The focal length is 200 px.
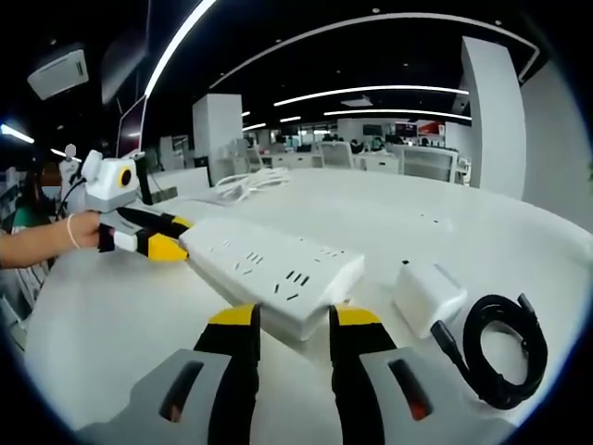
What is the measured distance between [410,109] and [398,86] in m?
0.799

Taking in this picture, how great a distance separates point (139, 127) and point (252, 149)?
2.773 metres

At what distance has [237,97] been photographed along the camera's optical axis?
13.471 feet

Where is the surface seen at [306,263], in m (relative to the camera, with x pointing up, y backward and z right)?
(-0.032, -0.144, 0.008)

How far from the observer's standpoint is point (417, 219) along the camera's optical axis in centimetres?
28.4

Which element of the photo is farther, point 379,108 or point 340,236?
point 379,108

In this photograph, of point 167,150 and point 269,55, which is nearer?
point 269,55

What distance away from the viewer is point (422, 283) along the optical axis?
10.0 centimetres

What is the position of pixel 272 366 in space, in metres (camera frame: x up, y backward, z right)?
(-0.092, -0.098, -0.014)

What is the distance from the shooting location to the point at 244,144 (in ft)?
11.443

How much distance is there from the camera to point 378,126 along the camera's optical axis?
14.106 ft

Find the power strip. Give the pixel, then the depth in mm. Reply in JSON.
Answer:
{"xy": [273, 269], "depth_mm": 145}

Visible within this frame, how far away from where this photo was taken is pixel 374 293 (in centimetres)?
14.8

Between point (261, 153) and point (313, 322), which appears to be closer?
point (313, 322)

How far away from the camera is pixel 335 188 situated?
0.515m

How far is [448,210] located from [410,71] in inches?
164.47

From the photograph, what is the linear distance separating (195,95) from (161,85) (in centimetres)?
108.1

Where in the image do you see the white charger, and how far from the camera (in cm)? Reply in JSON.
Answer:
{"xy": [426, 295], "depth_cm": 9.2}

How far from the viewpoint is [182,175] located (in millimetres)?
1884
